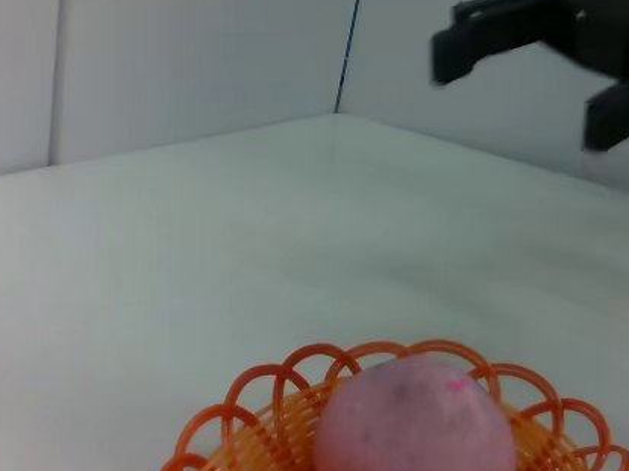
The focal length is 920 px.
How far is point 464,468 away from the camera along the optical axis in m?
0.275

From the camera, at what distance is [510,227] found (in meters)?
0.658

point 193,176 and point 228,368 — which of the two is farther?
point 193,176

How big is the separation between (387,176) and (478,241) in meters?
0.133

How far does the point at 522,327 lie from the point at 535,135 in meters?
0.400

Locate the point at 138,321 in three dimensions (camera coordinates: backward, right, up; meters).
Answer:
(-0.428, -0.082, -0.040)

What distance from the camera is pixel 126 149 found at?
2.133 ft

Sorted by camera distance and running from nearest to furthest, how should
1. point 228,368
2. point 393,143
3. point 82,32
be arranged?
1. point 228,368
2. point 82,32
3. point 393,143

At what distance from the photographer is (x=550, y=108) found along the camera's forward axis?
84.5 cm

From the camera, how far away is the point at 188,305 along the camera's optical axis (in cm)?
45.3

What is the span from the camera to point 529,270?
58.3 cm

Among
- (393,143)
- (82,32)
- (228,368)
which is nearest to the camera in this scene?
(228,368)

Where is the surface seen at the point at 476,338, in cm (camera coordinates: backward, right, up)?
(-47.4, 8.3, -5.3)

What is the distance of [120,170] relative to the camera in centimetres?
63.0

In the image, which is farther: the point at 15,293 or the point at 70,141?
the point at 70,141

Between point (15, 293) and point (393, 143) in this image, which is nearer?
point (15, 293)

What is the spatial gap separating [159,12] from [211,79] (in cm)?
8.8

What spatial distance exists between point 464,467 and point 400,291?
243mm

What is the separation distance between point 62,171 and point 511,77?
43.6 centimetres

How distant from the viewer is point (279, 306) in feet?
1.537

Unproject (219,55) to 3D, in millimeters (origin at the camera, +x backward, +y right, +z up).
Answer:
(-711, -73, 137)

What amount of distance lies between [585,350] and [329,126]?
430 millimetres

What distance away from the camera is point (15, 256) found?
472 millimetres
